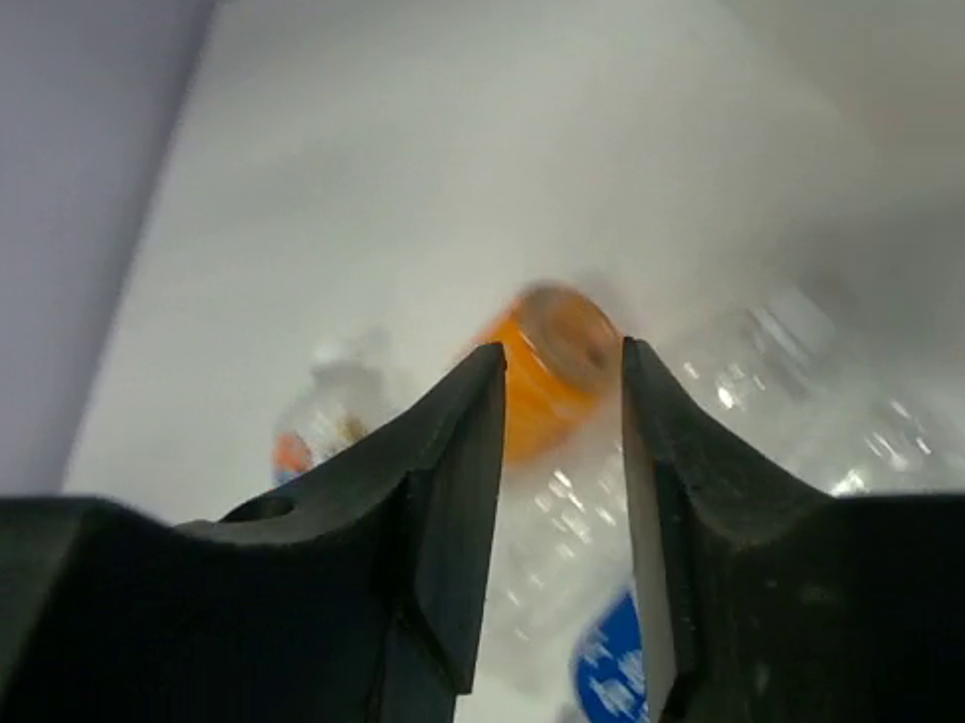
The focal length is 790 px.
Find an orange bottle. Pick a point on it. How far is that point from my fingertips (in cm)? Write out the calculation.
Where the fingertips would meet: at (563, 356), depth ≈ 14.9 cm
Orange bottle: at (547, 369), depth ≈ 33.7 cm
Forward = object depth - fingertip depth = 33.7 - 14.9 = 18.8 cm
Right of the fingertips ≈ -1.3 cm
Down from the fingertips ≈ 3.0 cm
Straight-line distance = sqrt(forward^2 + right^2 + down^2) = sqrt(18.8^2 + (-1.3)^2 + 3.0^2) = 19.1 cm
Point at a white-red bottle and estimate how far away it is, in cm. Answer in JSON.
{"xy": [320, 418], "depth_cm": 43.1}
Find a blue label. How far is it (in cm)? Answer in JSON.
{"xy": [607, 666], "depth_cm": 28.2}
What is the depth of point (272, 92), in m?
0.758
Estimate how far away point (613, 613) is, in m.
0.299
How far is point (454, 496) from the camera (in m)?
0.091
